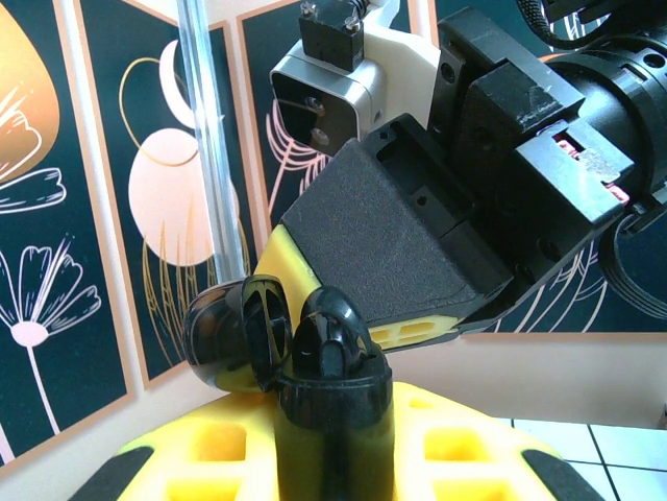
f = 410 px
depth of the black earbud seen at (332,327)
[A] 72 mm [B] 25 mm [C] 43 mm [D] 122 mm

A

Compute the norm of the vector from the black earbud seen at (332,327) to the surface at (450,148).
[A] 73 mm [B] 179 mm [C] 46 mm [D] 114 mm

A

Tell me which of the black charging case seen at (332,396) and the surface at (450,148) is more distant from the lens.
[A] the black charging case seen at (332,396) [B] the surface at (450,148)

B

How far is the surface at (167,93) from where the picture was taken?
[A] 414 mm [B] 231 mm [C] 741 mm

C

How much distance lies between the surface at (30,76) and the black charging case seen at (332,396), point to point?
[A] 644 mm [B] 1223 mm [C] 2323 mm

A

